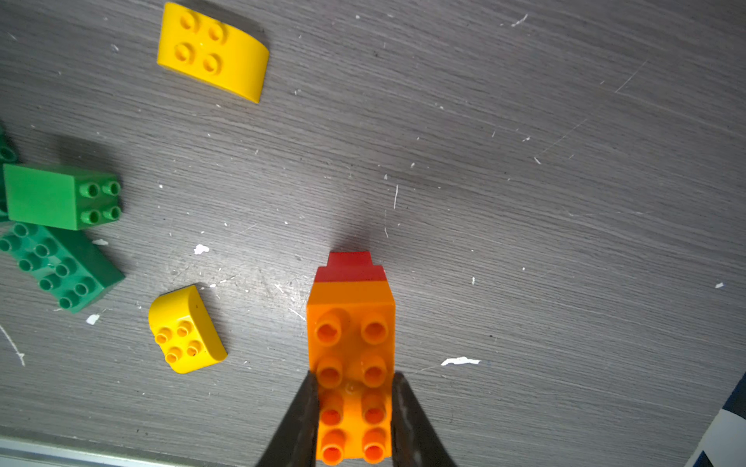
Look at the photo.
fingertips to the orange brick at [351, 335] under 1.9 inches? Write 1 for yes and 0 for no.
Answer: 1
